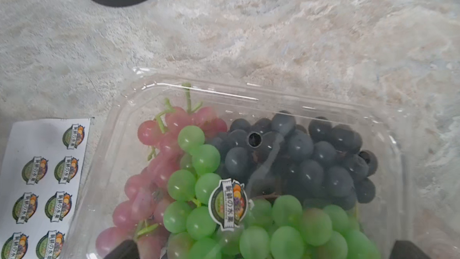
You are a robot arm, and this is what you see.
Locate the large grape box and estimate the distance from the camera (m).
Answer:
305,154, 0.18 m
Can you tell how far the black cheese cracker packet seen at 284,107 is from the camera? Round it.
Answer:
I can't tell, because I don't see any black cheese cracker packet.
